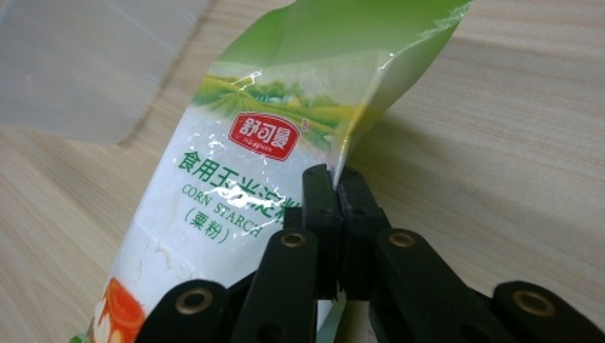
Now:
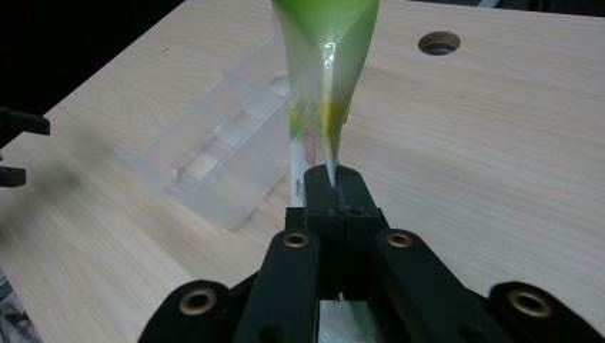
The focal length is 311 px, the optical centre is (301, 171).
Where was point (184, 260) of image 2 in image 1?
[77, 195]
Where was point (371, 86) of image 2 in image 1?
out of view
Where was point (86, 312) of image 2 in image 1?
out of view
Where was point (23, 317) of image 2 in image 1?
out of view
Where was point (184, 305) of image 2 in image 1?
on the gripper
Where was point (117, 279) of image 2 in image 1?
[14, 228]
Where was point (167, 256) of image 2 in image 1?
[60, 192]
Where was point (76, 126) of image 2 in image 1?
out of view
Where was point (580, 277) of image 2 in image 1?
out of view
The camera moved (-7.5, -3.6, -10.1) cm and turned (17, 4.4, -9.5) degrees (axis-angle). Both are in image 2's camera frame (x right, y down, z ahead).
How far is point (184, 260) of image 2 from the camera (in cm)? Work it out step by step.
Match in image 1: (77, 195)
Lens distortion: small
Without the rotation = (77, 195) rotated by (-17, -4.4, 9.5) degrees = (16, 252)
Parallax in x = 16 - 184 = -168 px
Pixels from centre = 16 - 301 = -285 px
Depth = (focal length * move right - pixels from centre * move ahead) / parallax = (311 * (-7.5) - (-285) * (-10.1)) / (-168) = (-2332.5 - 2878.5) / (-168) = -5211 / (-168) = 31.0 cm
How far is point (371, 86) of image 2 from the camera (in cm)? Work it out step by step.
Match in image 1: out of view, so can't triangulate
Depth: about 37.4 cm
